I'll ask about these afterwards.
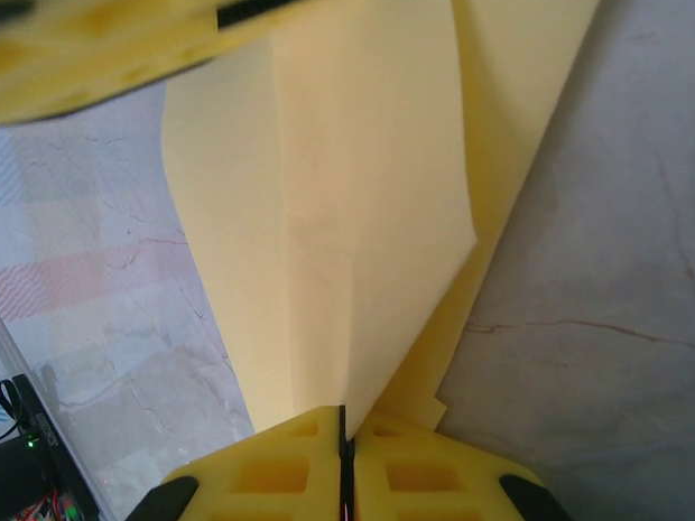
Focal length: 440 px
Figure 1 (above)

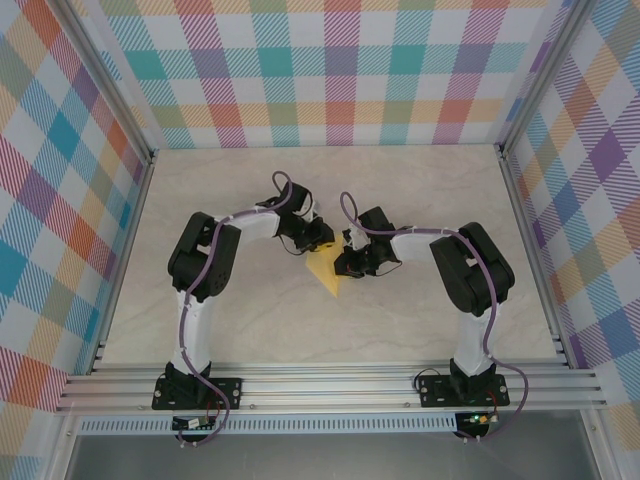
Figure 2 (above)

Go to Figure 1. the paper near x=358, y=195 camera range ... 7.4 centimeters
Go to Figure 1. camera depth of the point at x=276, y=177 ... 9.0 centimeters
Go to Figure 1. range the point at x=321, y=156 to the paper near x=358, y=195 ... 1.1 centimeters
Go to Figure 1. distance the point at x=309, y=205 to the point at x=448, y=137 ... 3.2 centimeters
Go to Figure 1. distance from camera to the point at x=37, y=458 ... 37.0 centimeters
